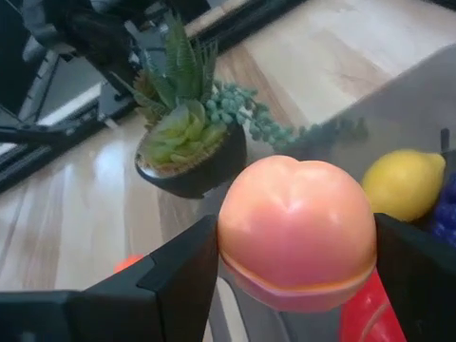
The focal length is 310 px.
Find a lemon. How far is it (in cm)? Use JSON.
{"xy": [403, 183], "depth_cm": 17.9}
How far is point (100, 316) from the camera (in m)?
0.04
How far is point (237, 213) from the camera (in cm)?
9.2
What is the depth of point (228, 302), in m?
0.23
